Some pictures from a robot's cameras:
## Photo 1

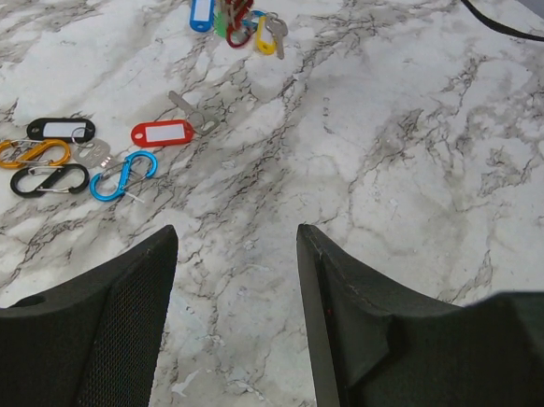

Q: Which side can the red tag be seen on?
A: Left.
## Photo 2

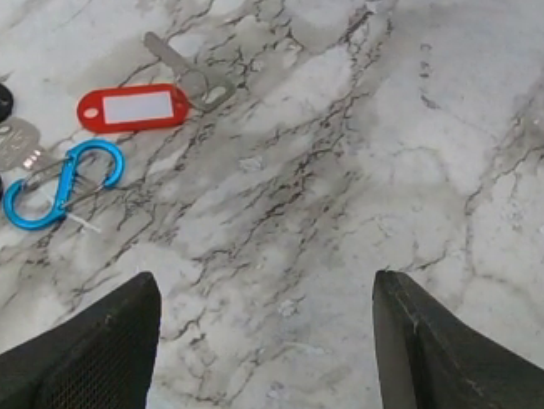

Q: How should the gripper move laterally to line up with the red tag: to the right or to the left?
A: Left.
